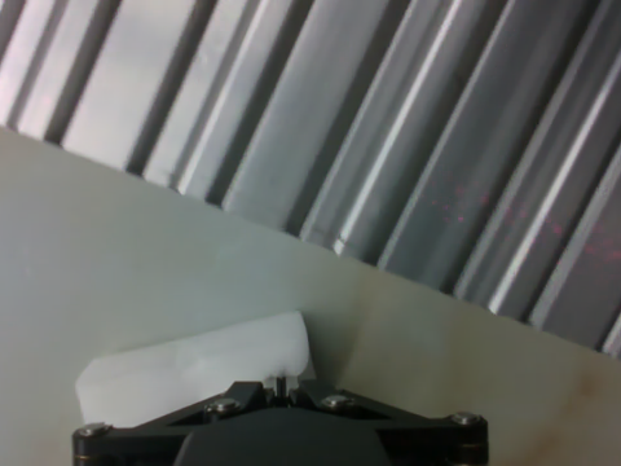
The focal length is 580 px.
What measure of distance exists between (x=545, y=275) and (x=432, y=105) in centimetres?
9.6

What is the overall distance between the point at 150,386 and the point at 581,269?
0.20 metres

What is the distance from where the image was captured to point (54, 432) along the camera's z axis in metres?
0.28

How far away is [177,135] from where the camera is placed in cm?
27.1

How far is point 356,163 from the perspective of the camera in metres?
0.27

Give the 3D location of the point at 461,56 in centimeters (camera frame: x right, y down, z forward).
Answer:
(6.9, -8.1, 27.0)

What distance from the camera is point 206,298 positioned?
27.8 centimetres

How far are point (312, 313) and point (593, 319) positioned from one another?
0.13 m

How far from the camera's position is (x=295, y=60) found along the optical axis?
0.880ft

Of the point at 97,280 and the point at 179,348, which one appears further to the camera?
the point at 97,280

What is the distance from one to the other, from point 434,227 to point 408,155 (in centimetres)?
3.6

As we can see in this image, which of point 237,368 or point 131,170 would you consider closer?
point 237,368

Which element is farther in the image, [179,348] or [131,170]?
[131,170]

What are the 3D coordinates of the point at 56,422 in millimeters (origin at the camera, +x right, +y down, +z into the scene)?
(-124, 92, 283)

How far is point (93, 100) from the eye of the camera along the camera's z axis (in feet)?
0.88

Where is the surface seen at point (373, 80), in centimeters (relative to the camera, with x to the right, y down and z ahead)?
(2.9, -7.0, 27.0)

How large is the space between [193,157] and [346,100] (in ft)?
0.25

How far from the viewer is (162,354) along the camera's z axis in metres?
0.25

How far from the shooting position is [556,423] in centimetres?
28.8

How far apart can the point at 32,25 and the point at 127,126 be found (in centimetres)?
6.2

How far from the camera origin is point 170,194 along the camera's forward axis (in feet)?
0.89
